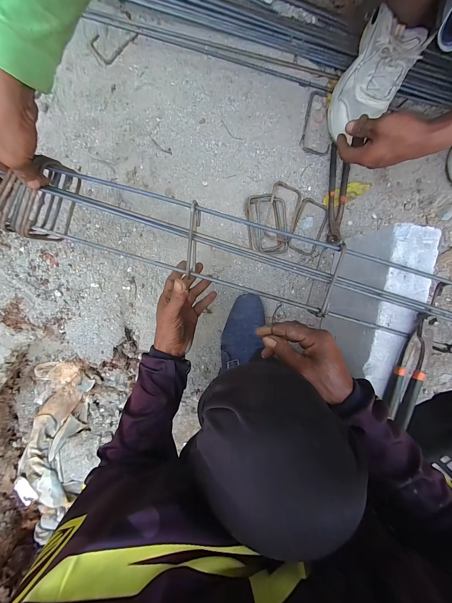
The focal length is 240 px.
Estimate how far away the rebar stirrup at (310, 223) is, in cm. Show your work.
Endpoints: (317, 202), (300, 254)
True size: about 12.6 cm
Apparent size = sqrt((317 - 300)^2 + (254 - 202)^2) = 55 px
Distance = focal length * true size / apparent size = 240 * 12.6 / 55 = 55.0 cm
